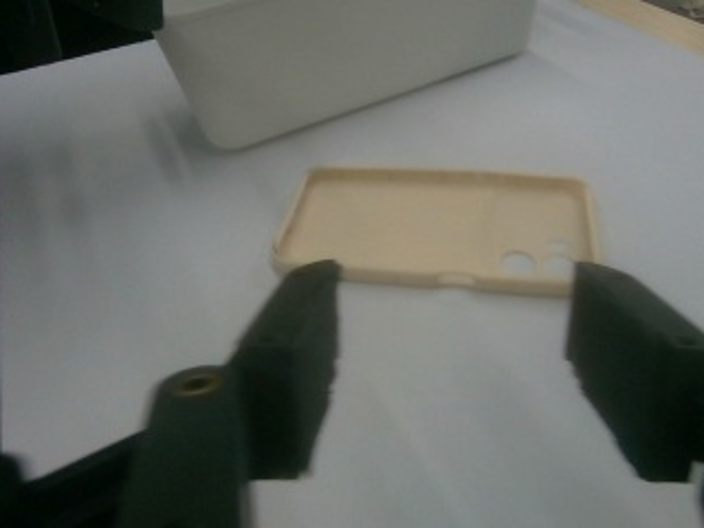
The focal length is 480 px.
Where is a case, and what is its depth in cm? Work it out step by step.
Location: (441, 229)
Edge pixels: (288, 219), (591, 239)
Size in the image = sqrt((591 - 288)^2 + (239 - 219)^2) = 304 px
Actual size: about 17.0 cm
Distance = focal length * actual size / size in the image = 480 * 17.0 / 304 = 26.8 cm
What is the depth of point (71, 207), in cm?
29.8
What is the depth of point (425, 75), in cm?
35.5
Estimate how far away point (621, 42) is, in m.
0.397
